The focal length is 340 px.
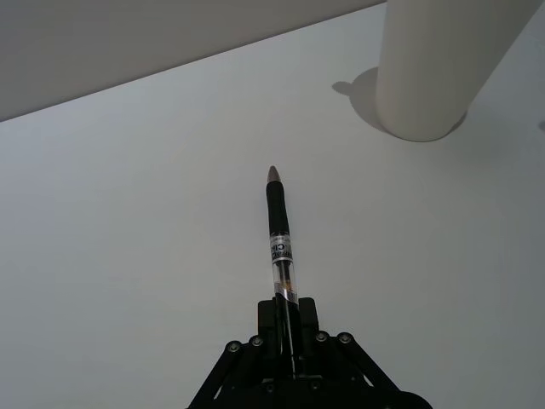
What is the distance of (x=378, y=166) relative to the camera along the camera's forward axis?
23.5cm

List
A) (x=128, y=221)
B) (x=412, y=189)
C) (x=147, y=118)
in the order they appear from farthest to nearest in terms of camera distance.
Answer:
(x=147, y=118) > (x=412, y=189) > (x=128, y=221)

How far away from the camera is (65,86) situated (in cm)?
25.9

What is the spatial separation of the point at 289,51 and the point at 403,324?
0.246 metres

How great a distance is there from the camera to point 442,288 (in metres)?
0.189

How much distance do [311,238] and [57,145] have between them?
186mm

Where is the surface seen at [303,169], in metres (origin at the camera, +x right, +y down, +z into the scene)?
(0.020, -0.020, 0.229)

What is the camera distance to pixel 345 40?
0.317m

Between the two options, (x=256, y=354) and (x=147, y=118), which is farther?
(x=147, y=118)

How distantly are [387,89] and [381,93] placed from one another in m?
0.013

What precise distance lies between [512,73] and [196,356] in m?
0.339

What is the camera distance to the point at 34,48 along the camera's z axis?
23.3cm

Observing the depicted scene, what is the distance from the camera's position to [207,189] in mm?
218

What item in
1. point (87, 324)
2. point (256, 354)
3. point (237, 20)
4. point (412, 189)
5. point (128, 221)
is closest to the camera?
point (256, 354)

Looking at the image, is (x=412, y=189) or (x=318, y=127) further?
(x=318, y=127)

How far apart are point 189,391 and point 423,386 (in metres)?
0.114

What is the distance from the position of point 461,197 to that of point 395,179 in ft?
0.147

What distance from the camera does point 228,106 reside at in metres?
0.260

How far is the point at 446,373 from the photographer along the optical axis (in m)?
0.165

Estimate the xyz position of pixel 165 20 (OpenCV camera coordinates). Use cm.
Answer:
(-8.6, -14.1, 26.4)

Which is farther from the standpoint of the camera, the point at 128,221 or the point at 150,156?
the point at 150,156

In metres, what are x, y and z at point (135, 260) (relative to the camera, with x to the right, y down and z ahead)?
(-0.079, 0.035, 0.192)

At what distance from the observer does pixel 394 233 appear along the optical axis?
207 millimetres
